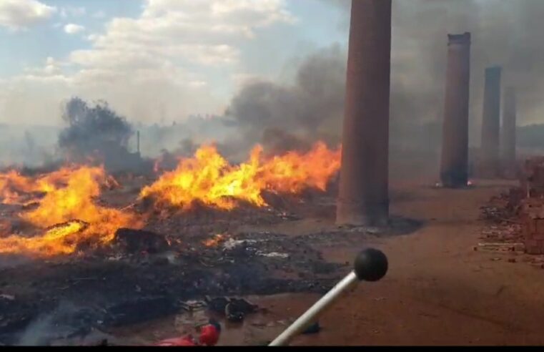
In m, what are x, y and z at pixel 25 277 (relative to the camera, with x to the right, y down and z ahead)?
(-3.91, 1.60, 8.25)

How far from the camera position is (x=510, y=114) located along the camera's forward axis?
32500mm

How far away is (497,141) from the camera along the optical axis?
3250 centimetres

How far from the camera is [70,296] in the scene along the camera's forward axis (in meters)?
7.44

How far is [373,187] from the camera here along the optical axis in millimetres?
14430

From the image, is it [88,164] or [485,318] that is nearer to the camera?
[485,318]

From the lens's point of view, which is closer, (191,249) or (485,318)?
(485,318)

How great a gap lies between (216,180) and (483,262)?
8755 mm

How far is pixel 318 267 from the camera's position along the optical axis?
9.90 metres

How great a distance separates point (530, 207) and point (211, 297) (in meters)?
8.11

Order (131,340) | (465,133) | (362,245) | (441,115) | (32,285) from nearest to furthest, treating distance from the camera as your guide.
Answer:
(131,340) < (32,285) < (362,245) < (465,133) < (441,115)

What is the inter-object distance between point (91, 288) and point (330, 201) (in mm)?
13863

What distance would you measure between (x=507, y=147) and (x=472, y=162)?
327cm

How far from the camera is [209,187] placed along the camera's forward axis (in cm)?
1638

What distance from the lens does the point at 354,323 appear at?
706cm

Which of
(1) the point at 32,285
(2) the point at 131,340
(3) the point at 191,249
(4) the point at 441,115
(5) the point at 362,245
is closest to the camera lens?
(2) the point at 131,340

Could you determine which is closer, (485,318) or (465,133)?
(485,318)

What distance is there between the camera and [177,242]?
1087cm

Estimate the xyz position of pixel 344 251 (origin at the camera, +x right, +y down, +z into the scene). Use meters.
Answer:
(1.64, 1.70, 11.71)

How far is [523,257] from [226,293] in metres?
6.46

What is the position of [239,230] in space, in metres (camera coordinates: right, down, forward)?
(-0.85, 1.44, 13.70)

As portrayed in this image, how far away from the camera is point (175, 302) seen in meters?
7.62

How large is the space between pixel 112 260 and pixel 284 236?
5152 mm
